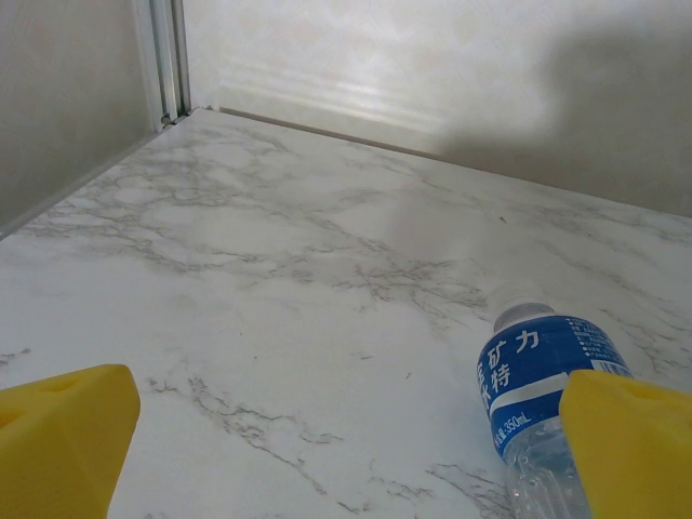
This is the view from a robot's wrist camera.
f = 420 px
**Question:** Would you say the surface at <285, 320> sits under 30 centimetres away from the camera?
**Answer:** yes

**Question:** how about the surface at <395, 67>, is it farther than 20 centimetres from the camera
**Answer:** yes

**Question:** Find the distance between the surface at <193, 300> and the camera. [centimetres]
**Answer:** The surface at <193, 300> sits about 25.1 centimetres away.

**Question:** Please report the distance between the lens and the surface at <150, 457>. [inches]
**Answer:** About 7.0 inches.

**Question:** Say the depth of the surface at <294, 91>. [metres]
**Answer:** Looks like 0.481 metres.

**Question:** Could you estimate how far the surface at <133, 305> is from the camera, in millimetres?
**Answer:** Somewhere near 241 millimetres.

